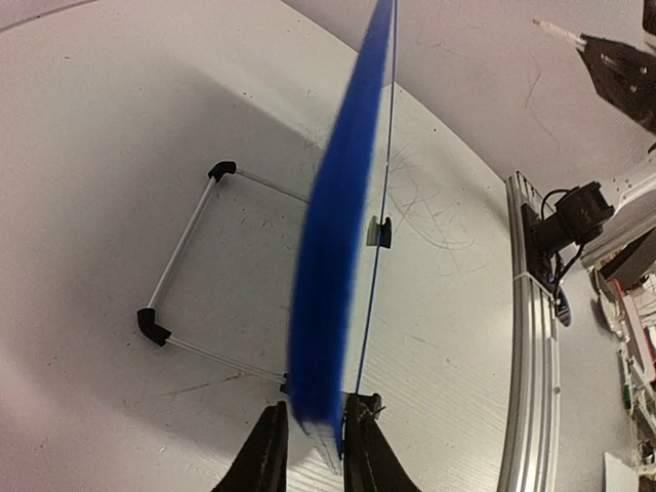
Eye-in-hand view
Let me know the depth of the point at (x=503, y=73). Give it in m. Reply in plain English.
Its depth is about 0.551 m.
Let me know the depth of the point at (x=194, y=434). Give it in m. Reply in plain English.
Its depth is about 0.177 m.
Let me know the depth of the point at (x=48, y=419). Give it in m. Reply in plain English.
Its depth is about 0.136 m.
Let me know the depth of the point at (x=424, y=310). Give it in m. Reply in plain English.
Its depth is about 0.331 m.
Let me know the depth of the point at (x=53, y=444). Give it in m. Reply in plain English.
Its depth is about 0.131 m.
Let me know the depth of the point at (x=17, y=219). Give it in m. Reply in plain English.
Its depth is about 0.177 m.
